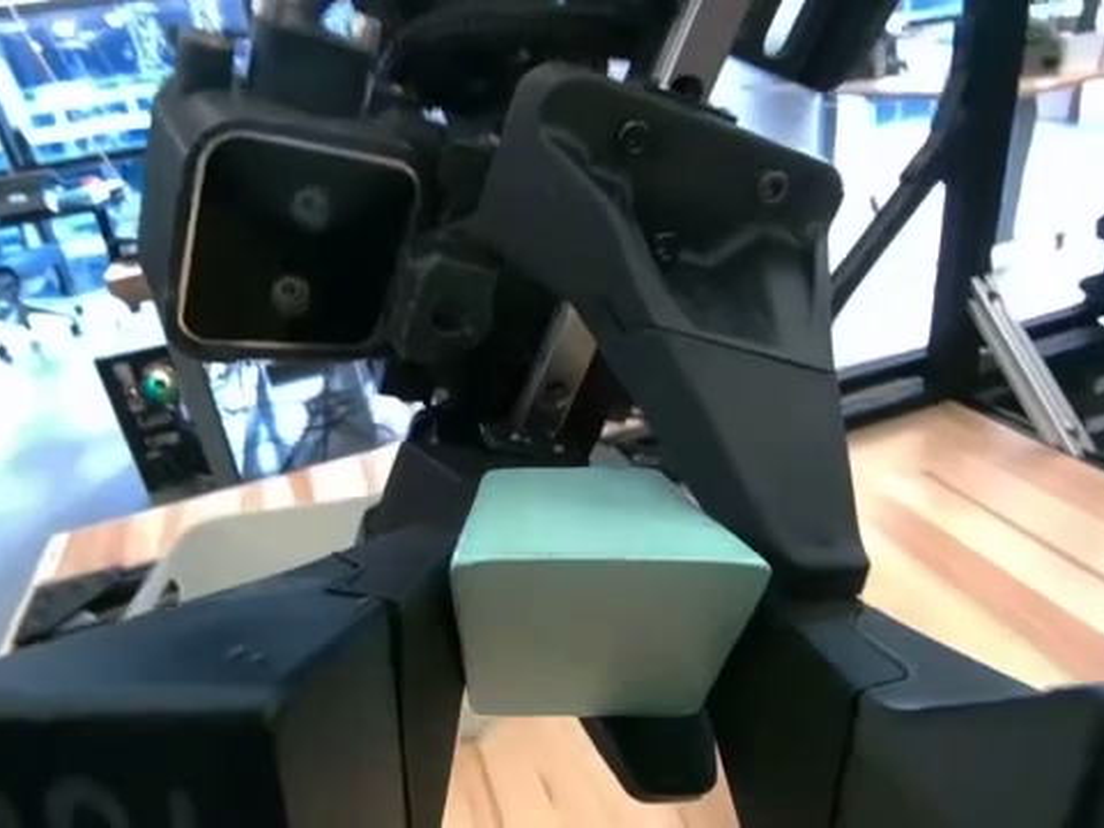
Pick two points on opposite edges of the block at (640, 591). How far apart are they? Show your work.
Physical size ≈ 3.3 cm
Edges: (454, 591), (762, 591)
Size in the image = 762 - 454 = 308 px
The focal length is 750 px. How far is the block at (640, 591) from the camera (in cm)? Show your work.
Distance = focal length × physical size / size in the image = 750 × 3.3 / 308 = 8.0 cm
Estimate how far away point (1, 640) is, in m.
1.857
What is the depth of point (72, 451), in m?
2.814
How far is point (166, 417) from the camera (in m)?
2.285
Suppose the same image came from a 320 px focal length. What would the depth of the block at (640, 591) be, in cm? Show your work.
Distance = focal length × physical size / size in the image = 320 × 3.3 / 308 = 3.4 cm
